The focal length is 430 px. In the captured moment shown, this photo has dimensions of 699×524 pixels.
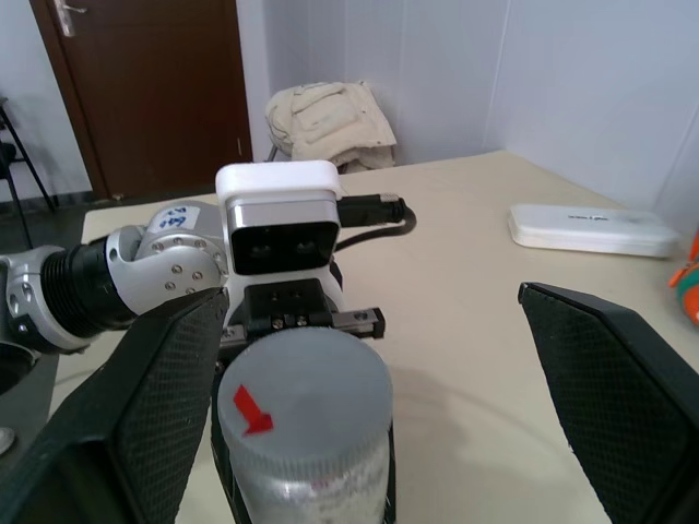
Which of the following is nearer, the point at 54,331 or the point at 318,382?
the point at 318,382

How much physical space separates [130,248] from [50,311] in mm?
58

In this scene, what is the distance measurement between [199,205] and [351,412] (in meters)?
0.190

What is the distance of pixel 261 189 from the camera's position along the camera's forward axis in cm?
15.3

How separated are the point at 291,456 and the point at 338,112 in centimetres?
127.7

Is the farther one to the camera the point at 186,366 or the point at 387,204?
the point at 387,204

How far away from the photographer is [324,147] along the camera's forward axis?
1254 mm

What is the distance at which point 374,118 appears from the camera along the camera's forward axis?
4.188 ft

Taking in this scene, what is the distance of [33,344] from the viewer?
10.02 inches

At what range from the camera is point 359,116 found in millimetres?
1274

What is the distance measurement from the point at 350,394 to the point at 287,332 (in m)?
0.031

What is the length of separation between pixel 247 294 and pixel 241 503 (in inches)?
3.21

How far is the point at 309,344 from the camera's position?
0.129 m

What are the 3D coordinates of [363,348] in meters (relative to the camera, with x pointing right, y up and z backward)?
(0.007, -0.026, -0.128)

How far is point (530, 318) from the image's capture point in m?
0.100

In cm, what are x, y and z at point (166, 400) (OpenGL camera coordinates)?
(-2.8, -2.2, -6.9)

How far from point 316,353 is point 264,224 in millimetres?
52

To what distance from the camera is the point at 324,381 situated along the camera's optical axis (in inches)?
4.57

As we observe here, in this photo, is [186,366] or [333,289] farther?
[333,289]

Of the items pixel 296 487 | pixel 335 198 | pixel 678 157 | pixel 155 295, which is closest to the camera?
pixel 296 487

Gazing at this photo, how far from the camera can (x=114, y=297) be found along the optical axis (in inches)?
9.63

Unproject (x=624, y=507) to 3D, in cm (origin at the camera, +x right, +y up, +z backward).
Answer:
(4.5, -3.9, -6.7)

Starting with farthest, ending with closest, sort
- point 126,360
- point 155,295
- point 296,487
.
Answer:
point 155,295
point 296,487
point 126,360
